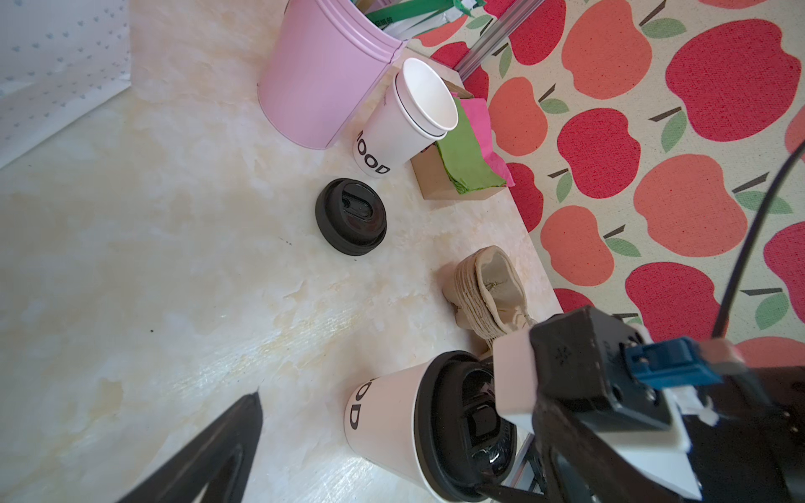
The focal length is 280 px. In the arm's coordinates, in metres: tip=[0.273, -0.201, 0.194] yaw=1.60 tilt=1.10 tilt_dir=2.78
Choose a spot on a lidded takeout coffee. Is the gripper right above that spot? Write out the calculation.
Lidded takeout coffee: at (383, 418)
Where the gripper would land: (251, 411)
Error right in the image: about 0.078 m
Error up in the image: about -0.004 m
Image right, in the arm's axes = (cos(yaw), sin(yaw)) = (cos(1.60), sin(1.60)) = (-0.029, 1.000)
Image up, in the arm's axes = (-sin(yaw), cos(yaw)) = (-1.000, -0.029)
Move = error right * image right + error up * image up = 0.078 * (-0.029, 1.000) + (-0.004) * (-1.000, -0.029) = (0.002, 0.078) m
New position = tip + move = (0.273, -0.201) + (0.002, 0.078) = (0.275, -0.123) m
Length of the move = sqrt(0.002^2 + 0.078^2) = 0.078 m
Lined up (within 0.02 m)? 0.078 >= 0.02, so no
